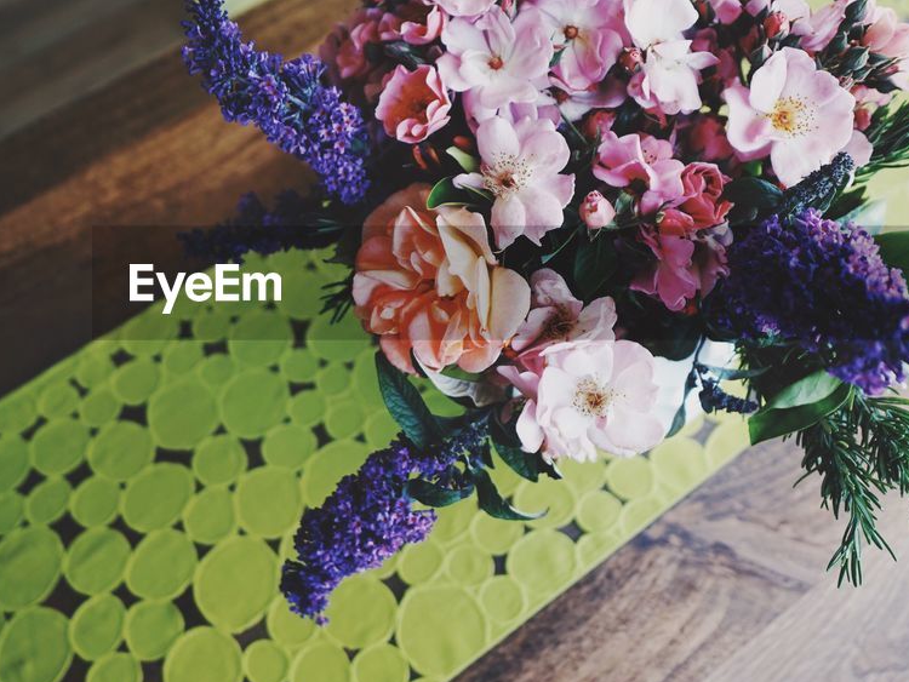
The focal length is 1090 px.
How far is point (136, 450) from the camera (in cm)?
71.2
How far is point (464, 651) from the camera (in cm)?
61.7
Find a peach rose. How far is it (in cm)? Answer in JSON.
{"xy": [435, 286], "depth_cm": 47.3}
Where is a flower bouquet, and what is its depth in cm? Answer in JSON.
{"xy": [613, 189], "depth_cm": 48.6}
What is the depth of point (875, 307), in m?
0.382
